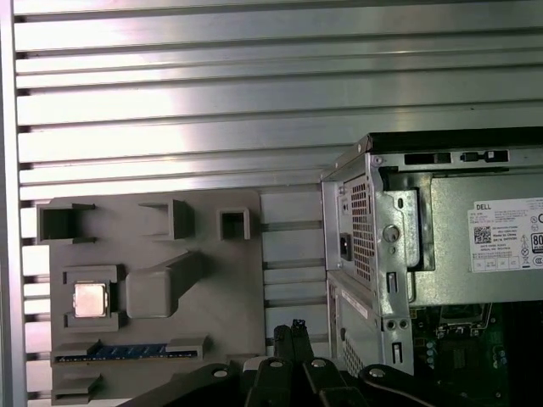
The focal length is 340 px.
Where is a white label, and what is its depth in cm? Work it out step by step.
Location: (506, 228)
Endpoints: (505, 200), (508, 270)
Apparent size = √((508 - 505)² + (270 - 200)²) = 70 px
Actual size ≈ 4.2 cm
Distance from the camera = focal length · actual size / apparent size = 340 · 4.2 / 70 = 20.4 cm
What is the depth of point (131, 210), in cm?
34.9
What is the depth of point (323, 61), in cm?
36.4
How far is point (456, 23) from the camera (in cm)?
36.8
